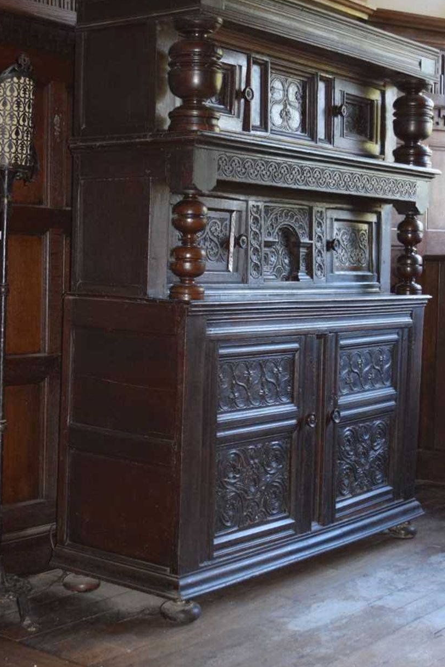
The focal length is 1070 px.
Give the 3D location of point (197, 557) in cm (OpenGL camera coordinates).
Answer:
(-9, -79, -380)

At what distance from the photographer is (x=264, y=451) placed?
4124 millimetres

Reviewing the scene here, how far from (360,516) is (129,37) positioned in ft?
7.36

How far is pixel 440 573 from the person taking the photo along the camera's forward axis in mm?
4386

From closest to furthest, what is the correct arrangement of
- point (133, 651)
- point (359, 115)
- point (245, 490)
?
1. point (133, 651)
2. point (245, 490)
3. point (359, 115)

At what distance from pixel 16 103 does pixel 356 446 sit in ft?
6.84

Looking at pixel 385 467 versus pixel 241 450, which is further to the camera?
pixel 385 467

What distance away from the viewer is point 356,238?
16.2 feet

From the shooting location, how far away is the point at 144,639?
11.6 feet

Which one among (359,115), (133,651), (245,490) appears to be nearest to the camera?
(133,651)

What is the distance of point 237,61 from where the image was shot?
163 inches

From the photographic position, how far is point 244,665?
10.9 ft

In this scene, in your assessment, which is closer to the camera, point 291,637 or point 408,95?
point 291,637

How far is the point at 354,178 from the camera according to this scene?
14.7 feet

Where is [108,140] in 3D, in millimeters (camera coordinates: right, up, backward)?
(-410, 697, -3850)

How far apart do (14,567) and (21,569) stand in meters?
0.04

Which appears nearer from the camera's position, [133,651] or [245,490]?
[133,651]

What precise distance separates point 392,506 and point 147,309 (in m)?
1.78

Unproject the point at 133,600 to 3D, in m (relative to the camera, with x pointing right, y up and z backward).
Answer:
(-0.32, -0.96, -3.91)

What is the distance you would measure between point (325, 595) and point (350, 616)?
0.78 ft

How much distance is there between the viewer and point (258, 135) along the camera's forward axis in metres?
4.17

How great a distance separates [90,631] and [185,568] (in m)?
0.39

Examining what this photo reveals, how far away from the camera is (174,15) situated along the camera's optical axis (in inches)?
144
